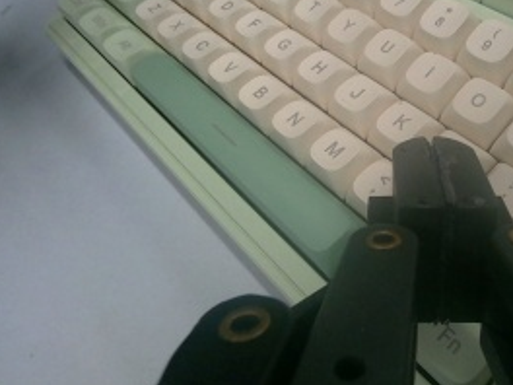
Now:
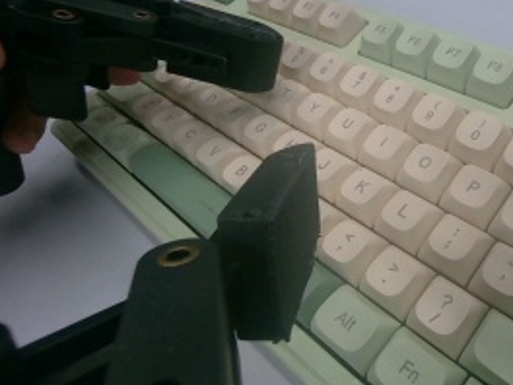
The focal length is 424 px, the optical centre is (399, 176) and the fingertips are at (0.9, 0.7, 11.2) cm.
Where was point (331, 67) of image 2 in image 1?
out of view
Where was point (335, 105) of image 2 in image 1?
[372, 25]
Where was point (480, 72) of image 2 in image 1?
out of view
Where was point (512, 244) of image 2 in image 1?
out of view
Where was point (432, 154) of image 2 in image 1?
[487, 92]
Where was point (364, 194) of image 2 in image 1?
[403, 132]
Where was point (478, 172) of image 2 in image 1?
out of view
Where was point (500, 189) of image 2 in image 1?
out of view
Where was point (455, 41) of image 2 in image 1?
out of view
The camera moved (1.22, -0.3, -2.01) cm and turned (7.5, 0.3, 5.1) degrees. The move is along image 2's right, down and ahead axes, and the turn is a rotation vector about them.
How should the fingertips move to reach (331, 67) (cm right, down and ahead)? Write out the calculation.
Match in image 1: out of view, so can't triangulate
Depth ≈ 18.1 cm
Right of the camera = (x − centre x) × depth / focal length = (331 − 399) × 18.1 / 424 = -2.9 cm
Down from the camera = (y − centre y) × depth / focal length = (67 − 176) × 18.1 / 424 = -4.7 cm
From the fingertips = (right, down, depth) − fingertips = (-2.9, -4.7, 18.1) − (0.9, 0.7, 11.2) = (-3.8, -5.4, 6.9) cm
If I closed now, would that point be between the fingertips? no
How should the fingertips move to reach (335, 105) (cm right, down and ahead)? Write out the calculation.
Match in image 1: (372, 25)
Lens distortion: small
Without the rotation = (372, 25) rotated by (-7.5, -0.3, -5.1) degrees = (360, 88)
Disparity in x = 360 − 335 = 25 px
Pixels from centre = 360 − 399 = -39 px
Depth = (focal length × move right − pixels from centre × move ahead) / disparity = (424 × 1.22 − (-39) × (-2.01)) / 25 = (517.28 − 78.39) / 25 = 438.89 / 25 = 17.6 cm
Right of the camera = (x − centre x) × depth / focal length = (335 − 399) × 17.6 / 424 = -2.7 cm
Down from the camera = (y − centre y) × depth / focal length = (105 − 176) × 17.6 / 424 = -2.9 cm
From the fingertips = (right, down, depth) − fingertips = (-2.7, -2.9, 17.6) − (0.9, 0.7, 11.2) = (-3.6, -3.6, 6.4) cm
If I closed now, would that point be between the fingertips? no
